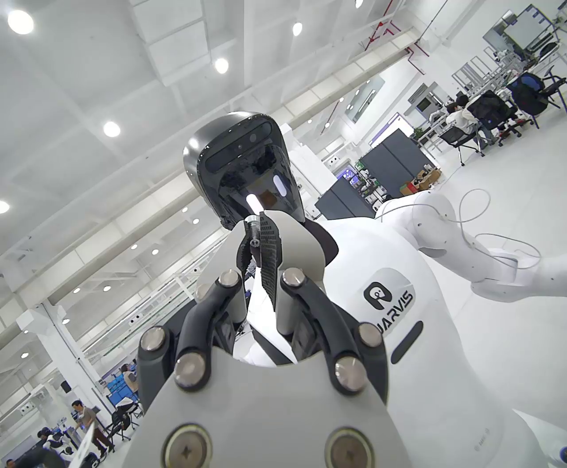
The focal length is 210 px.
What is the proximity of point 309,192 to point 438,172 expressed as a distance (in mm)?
2614

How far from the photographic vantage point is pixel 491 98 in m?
2.397

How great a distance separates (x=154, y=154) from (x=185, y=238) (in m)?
2.761

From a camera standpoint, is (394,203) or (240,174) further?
(394,203)

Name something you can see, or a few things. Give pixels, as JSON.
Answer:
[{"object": "small metal bolt", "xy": [253, 231]}]

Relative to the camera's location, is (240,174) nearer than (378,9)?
Yes

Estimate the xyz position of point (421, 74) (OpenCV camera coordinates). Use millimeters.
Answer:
(4129, -4191, 5369)

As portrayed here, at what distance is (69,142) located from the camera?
2904 mm

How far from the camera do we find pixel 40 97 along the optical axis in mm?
2274

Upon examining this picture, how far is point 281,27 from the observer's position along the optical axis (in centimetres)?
353.0

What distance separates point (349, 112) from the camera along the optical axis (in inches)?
248.89

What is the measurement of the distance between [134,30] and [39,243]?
13.007 feet

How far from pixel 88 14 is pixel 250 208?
339.2cm

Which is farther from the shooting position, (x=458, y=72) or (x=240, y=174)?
(x=458, y=72)

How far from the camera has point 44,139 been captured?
2642mm

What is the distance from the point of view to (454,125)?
9.618 feet

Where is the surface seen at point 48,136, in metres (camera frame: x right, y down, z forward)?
(-2.944, -1.215, 2.638)

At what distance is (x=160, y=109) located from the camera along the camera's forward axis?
3.488m
